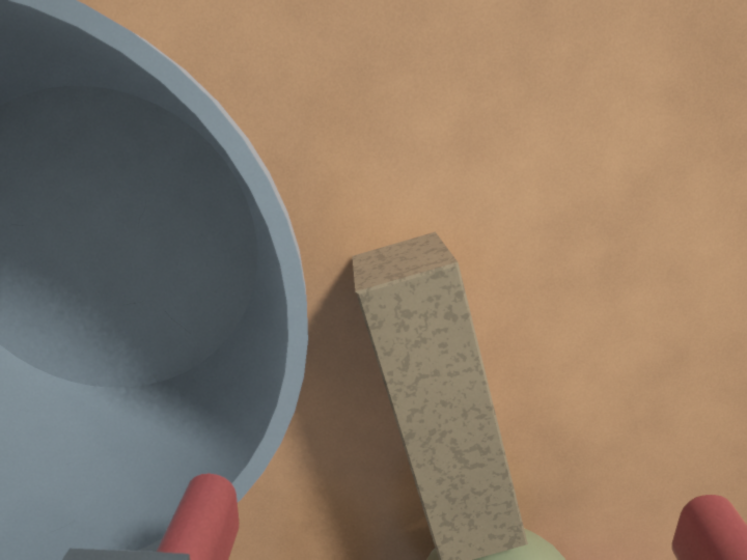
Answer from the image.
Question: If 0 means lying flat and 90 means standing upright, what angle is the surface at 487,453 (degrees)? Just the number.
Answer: 0

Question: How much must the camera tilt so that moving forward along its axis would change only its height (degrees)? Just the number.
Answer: 18

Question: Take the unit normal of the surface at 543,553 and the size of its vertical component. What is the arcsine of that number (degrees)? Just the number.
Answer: 1

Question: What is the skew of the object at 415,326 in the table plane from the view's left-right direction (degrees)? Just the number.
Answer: 74

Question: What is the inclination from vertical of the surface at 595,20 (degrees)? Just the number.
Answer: 90

